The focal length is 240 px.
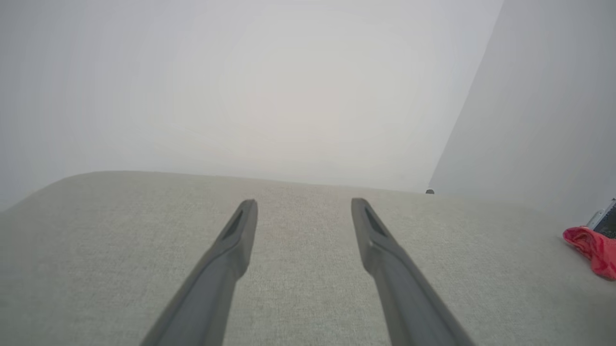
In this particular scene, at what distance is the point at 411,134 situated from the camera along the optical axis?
69.4 centimetres

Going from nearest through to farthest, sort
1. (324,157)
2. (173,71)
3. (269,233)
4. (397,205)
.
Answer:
(269,233), (397,205), (173,71), (324,157)

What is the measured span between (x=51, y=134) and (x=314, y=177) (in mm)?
704

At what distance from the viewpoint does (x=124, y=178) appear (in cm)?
41.9

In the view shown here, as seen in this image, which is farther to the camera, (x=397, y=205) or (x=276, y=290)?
(x=397, y=205)

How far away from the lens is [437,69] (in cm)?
61.6

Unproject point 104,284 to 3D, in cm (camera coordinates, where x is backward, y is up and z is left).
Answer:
(-22.1, -9.9, 19.9)

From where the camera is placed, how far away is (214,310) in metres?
0.06

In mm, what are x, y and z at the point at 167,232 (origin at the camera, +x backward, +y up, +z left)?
(-293, -61, 177)

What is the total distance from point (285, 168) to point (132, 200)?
1.326ft

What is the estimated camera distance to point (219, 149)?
0.64 m

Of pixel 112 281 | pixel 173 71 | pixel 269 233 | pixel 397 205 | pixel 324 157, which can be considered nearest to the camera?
pixel 112 281

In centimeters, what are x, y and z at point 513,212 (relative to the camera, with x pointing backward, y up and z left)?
(-50.7, -6.3, -45.4)

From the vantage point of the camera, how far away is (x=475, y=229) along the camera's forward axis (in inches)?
15.69

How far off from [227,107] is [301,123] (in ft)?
0.63

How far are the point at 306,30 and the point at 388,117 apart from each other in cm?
31.0

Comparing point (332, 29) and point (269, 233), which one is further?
point (332, 29)

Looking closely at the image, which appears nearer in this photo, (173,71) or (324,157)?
(173,71)

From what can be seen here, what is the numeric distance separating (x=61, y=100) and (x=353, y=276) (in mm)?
763

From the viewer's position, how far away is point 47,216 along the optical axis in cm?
30.1

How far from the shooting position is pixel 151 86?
1.795 ft

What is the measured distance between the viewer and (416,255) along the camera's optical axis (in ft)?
1.03

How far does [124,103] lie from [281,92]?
1.251ft
